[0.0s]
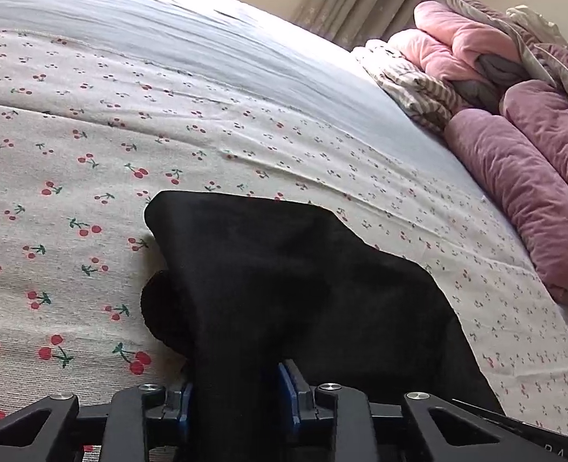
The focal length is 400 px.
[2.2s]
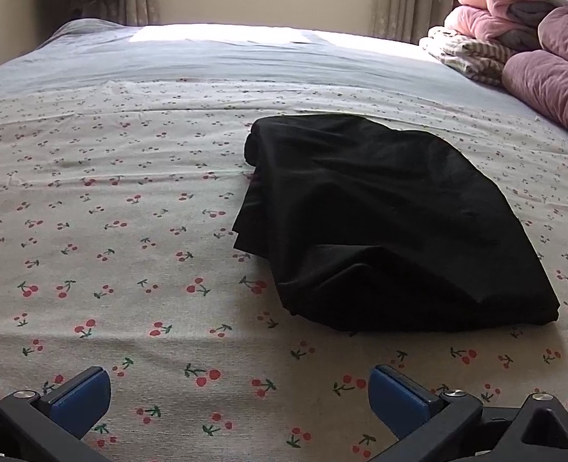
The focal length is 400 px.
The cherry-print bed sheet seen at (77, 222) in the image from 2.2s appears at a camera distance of 11.6 in.
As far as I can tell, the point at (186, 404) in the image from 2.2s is 7.0 in from the camera.
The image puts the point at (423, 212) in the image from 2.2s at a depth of 12.0 in.
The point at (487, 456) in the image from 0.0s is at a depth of 2.5 in.
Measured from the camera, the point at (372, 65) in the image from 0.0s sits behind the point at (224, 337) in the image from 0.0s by 40.6 in.
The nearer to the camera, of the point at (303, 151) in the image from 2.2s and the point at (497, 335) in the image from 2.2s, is the point at (497, 335) in the image from 2.2s.
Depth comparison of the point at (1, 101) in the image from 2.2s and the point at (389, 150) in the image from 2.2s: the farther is the point at (1, 101) in the image from 2.2s.
